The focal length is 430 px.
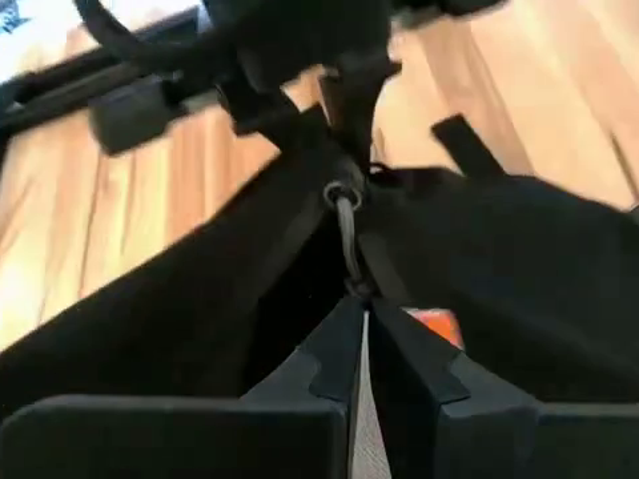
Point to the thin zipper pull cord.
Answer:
(349, 246)

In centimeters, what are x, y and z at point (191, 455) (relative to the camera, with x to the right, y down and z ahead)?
(-1.1, 1.8, 3.5)

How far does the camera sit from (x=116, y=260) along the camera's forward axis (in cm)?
39.2

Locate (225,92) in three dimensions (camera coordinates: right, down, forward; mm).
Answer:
(-38, -59, 173)

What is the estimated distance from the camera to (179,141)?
0.436 metres

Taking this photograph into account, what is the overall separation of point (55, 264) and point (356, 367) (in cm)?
43.3

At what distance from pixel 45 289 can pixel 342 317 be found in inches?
16.14

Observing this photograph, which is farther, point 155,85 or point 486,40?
point 486,40

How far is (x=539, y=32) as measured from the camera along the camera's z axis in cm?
35.3

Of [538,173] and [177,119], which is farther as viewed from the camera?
[538,173]

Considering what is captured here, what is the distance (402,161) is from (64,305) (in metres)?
0.324

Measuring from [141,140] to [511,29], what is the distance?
335 millimetres

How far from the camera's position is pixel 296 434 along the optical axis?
34 millimetres

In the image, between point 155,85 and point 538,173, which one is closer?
point 155,85

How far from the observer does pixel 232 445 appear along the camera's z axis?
0.035 m

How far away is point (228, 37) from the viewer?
0.514ft

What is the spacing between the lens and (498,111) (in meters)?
0.333

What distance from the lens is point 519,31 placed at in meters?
0.361
